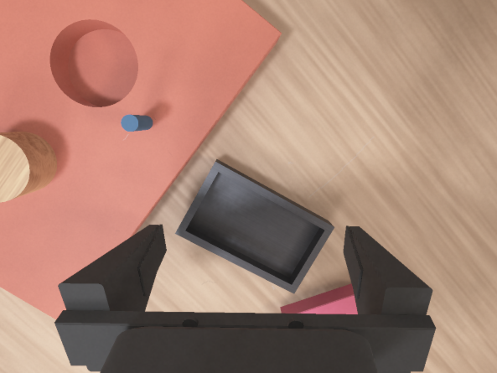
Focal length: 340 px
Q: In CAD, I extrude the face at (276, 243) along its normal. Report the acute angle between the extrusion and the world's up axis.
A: 0 deg
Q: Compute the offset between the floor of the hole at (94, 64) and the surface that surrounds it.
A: 0.018 m
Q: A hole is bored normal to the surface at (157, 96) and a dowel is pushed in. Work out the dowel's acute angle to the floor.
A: 90 deg
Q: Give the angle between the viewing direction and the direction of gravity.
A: 11 deg
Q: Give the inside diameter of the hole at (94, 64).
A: 0.042 m
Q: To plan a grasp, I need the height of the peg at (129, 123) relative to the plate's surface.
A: 0.027 m
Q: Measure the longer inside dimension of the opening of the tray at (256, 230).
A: 0.071 m
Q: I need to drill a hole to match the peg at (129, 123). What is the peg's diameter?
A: 0.007 m
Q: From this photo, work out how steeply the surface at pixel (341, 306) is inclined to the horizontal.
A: 0 deg
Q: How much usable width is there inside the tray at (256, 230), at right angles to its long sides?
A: 0.039 m
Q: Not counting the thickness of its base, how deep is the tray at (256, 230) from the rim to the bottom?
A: 0.010 m
